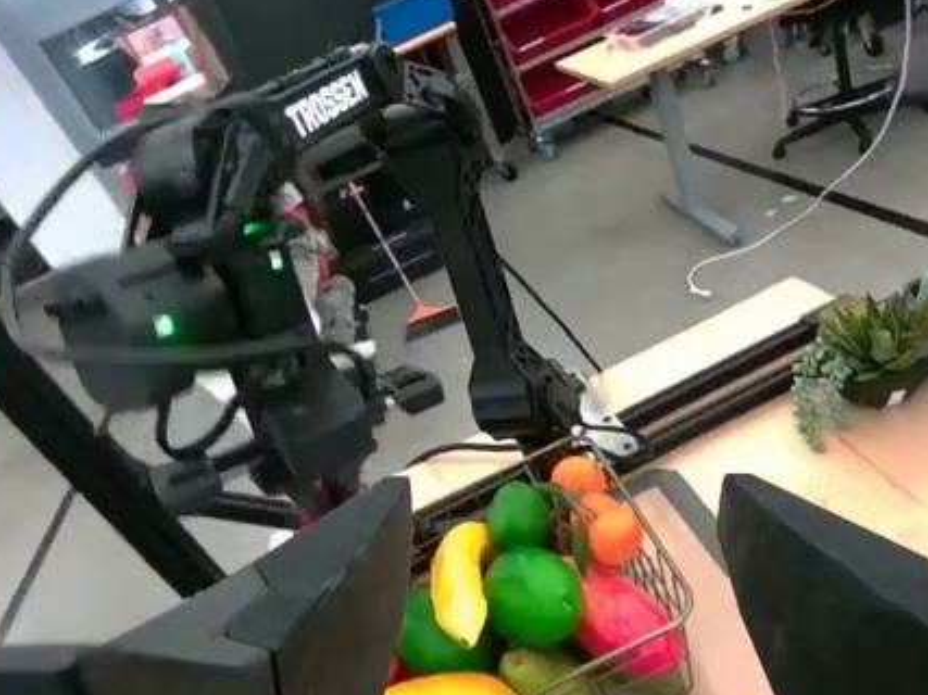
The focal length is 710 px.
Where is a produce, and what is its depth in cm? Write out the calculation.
Pixel: (529, 583)
Edge pixels: (533, 548), (533, 646)
Apparent span = 646 - 548 = 98 px
Physical span: about 6.5 cm
Depth = focal length * physical span / apparent span = 710 * 6.5 / 98 = 47.1 cm
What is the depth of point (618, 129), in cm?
423.9
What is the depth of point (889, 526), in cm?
56.3
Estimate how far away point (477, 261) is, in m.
0.614
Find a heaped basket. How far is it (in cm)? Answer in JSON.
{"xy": [631, 693], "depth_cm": 53.5}
